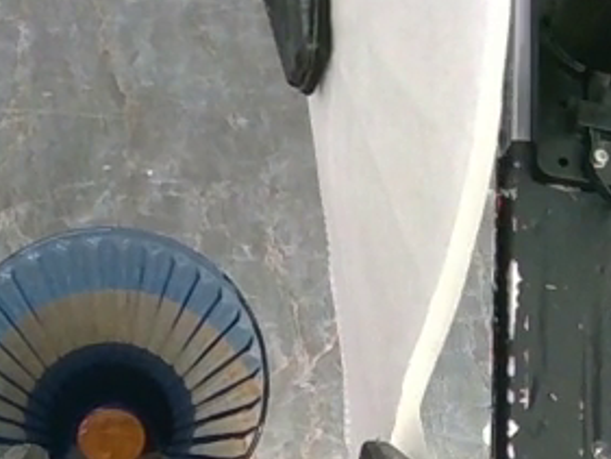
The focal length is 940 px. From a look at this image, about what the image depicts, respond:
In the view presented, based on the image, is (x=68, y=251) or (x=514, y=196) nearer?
(x=68, y=251)

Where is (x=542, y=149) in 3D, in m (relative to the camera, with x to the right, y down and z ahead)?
(0.132, -0.043, 0.557)

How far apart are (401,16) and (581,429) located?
402mm

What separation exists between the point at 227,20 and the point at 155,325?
30.5cm

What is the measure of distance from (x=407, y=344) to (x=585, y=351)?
1.316 feet

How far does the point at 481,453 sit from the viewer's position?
1.568 ft

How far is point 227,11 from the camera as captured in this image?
578mm

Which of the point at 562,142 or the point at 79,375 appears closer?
the point at 79,375

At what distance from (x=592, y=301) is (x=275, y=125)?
0.656 feet

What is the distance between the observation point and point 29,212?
497mm

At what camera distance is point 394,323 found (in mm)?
141

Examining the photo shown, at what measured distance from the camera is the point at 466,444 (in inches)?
18.84

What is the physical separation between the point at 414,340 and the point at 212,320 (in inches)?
6.49

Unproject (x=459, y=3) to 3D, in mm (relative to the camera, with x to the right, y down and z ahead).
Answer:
(17, -26, 116)

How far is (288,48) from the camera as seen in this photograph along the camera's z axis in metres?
0.175

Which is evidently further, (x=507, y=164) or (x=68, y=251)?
(x=507, y=164)

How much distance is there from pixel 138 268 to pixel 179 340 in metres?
0.031

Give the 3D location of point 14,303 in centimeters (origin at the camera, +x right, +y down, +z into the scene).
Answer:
(-9.0, 2.3, 28.3)

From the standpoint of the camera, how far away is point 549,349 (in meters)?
0.509

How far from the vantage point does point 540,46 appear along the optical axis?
585 millimetres

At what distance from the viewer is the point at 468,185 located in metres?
0.118

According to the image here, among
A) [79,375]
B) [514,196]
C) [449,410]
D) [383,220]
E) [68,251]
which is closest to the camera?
[383,220]

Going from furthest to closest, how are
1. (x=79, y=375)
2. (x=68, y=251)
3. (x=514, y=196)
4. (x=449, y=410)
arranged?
(x=514, y=196) → (x=449, y=410) → (x=79, y=375) → (x=68, y=251)
